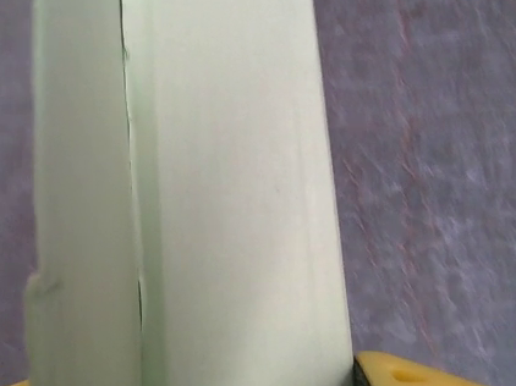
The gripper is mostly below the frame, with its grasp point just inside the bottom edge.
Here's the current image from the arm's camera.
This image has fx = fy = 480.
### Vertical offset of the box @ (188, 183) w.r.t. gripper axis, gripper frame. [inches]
It's 1.5 in up.

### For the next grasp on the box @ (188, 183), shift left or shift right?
Left.

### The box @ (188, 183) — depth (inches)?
Roughly 3.1 in.

